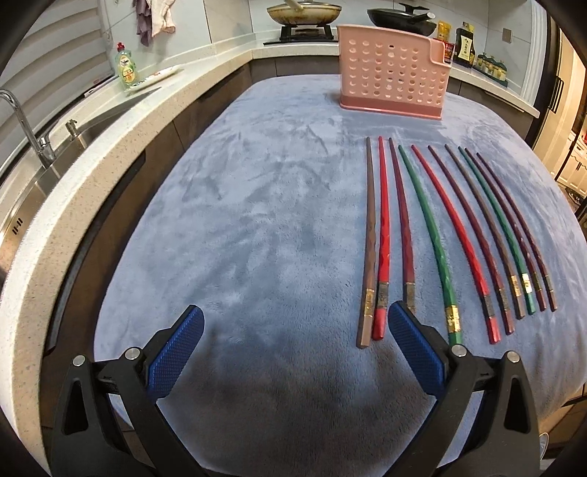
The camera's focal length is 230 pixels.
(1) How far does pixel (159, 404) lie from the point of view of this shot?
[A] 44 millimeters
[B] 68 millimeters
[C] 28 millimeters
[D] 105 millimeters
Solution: D
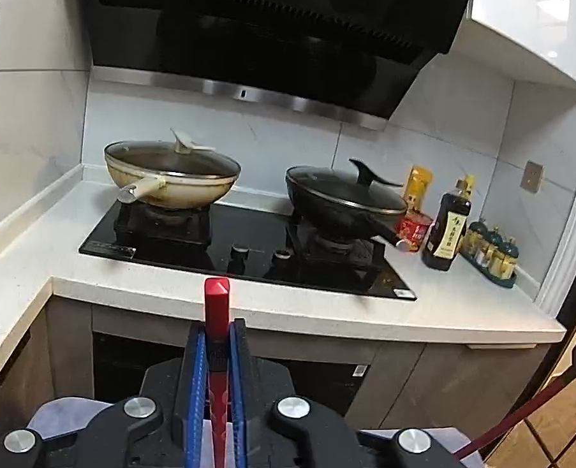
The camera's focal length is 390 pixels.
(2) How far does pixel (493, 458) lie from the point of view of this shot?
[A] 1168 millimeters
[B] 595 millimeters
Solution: A
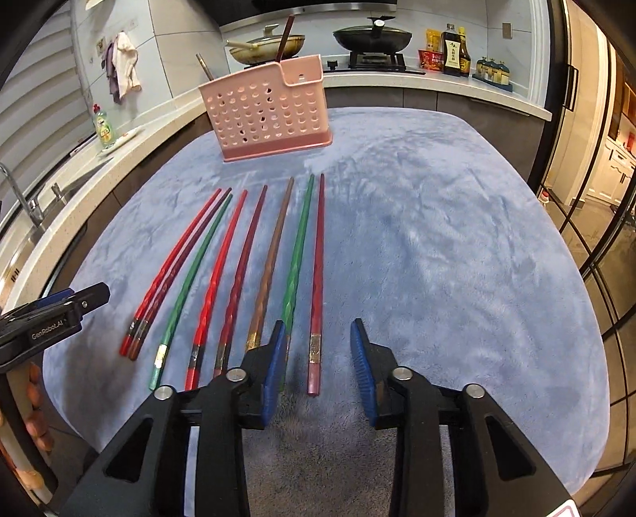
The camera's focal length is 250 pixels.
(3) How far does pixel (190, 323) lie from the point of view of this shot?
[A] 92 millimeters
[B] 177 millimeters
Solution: B
